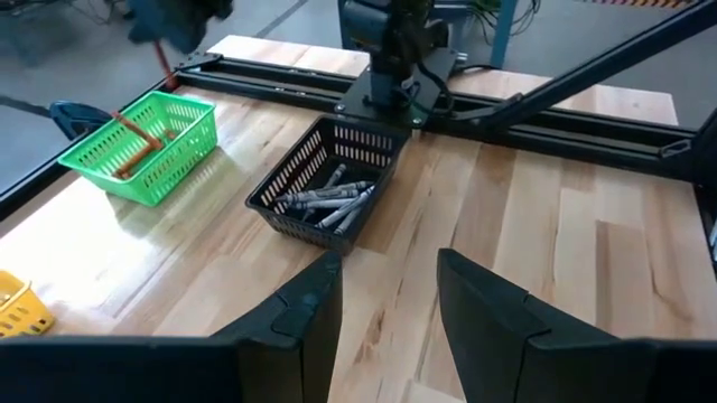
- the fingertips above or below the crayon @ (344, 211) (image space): below
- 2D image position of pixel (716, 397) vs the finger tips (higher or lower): lower
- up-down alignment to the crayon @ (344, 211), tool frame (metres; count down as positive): 0.08
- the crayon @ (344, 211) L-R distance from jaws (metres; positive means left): 0.03
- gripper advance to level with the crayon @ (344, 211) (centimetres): 26
